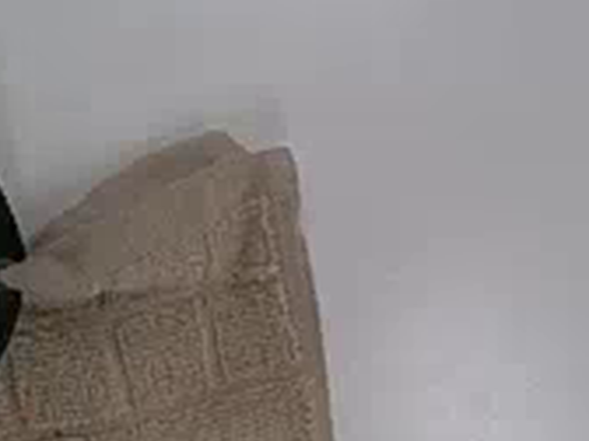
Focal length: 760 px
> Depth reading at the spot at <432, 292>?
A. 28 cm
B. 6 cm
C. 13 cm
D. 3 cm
A.
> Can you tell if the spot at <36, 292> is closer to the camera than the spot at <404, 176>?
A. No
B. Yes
B.
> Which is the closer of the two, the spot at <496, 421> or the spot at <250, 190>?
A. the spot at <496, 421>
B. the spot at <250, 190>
B.
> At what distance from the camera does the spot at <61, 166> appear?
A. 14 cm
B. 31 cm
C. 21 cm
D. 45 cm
C.
